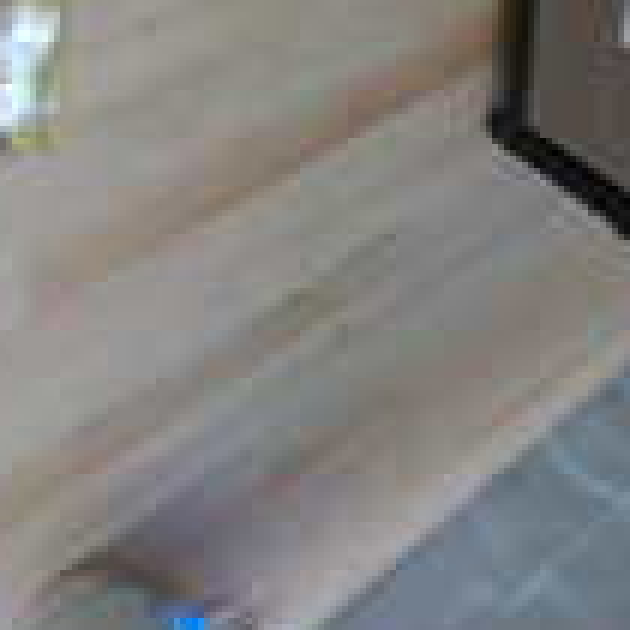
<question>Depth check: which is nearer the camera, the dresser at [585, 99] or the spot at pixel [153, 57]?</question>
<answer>spot at pixel [153, 57]</answer>
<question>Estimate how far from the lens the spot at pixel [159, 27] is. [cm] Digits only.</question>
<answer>44.9</answer>
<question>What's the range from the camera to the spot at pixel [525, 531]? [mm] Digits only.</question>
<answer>813</answer>
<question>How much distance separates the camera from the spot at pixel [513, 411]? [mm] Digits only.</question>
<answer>790</answer>
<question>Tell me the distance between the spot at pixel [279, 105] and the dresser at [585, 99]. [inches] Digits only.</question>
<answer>9.1</answer>
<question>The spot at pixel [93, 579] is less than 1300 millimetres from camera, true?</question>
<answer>yes</answer>
